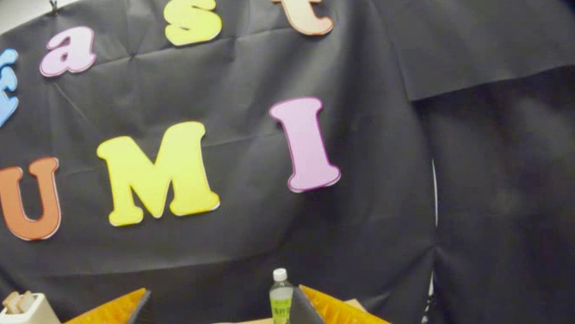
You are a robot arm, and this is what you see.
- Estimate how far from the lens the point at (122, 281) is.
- Estimated at 71.2 cm.
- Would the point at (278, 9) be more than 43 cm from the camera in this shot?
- yes
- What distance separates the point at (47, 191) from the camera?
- I'd say 67.2 cm.
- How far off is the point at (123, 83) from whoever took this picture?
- Roughly 80.6 cm.
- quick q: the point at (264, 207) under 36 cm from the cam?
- no
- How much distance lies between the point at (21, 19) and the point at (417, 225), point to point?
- Around 202.9 cm.
